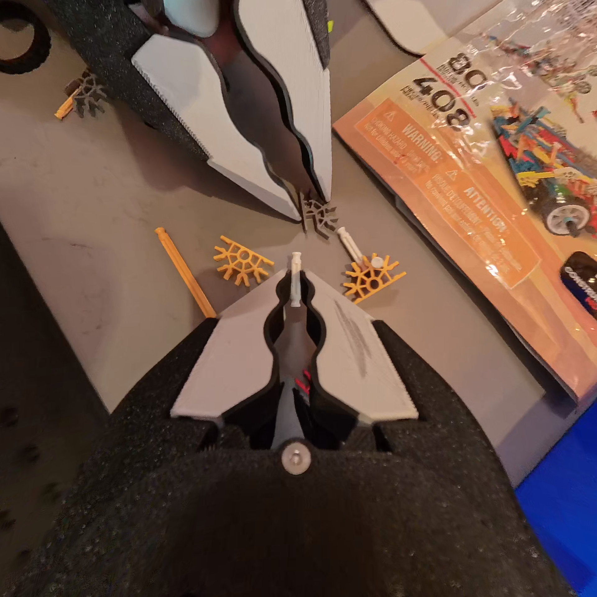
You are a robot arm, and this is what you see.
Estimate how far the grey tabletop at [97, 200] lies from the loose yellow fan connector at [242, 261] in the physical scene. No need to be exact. about 101 millimetres
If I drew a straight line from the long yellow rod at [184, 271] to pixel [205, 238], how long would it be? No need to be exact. about 26 millimetres
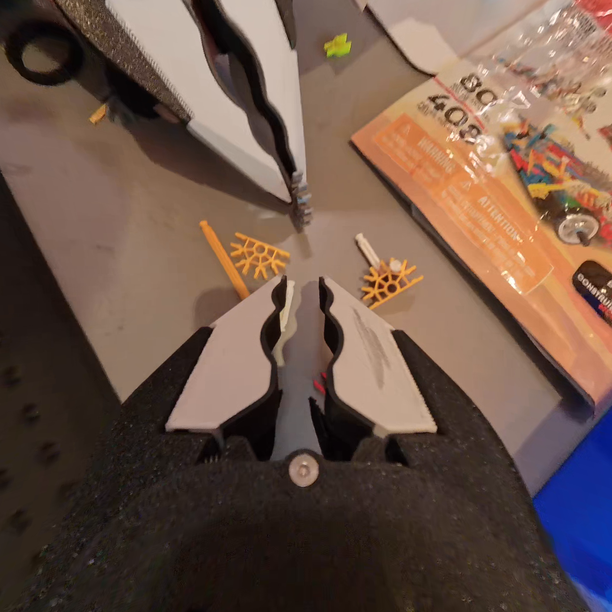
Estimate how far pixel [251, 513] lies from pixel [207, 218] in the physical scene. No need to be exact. about 168 millimetres
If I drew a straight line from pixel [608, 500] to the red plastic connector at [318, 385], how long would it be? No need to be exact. about 162 millimetres
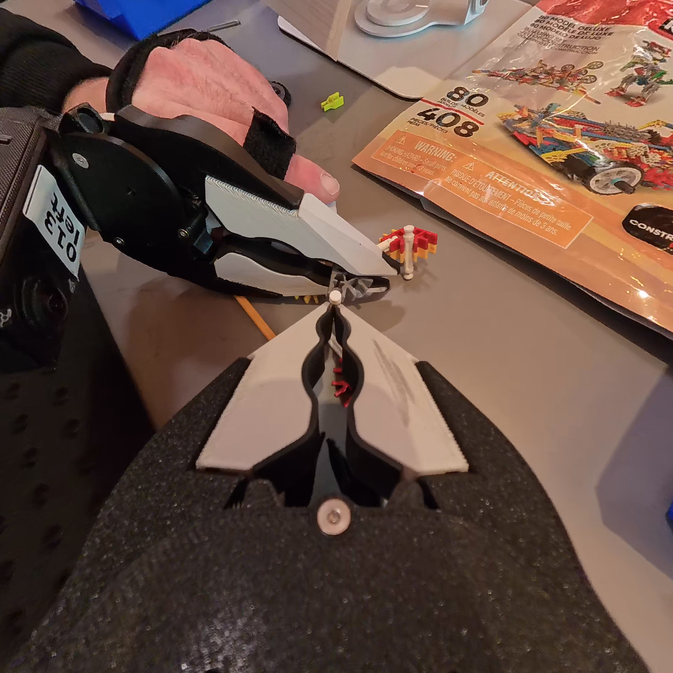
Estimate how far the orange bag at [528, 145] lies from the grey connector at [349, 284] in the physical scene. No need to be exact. about 170 millimetres
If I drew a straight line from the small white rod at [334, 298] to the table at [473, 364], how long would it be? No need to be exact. about 88 millimetres
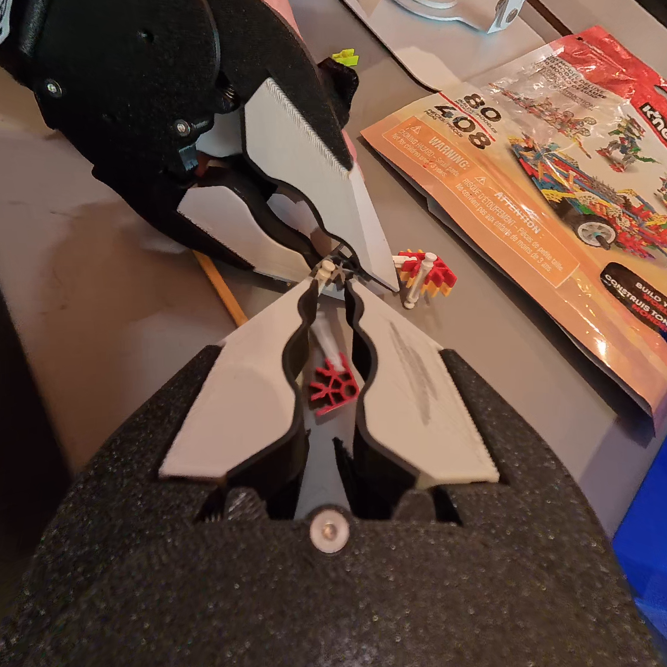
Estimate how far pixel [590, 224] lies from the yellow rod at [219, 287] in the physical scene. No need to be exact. about 247 millimetres
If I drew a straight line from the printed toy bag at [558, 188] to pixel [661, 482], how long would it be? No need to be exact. about 190 millimetres
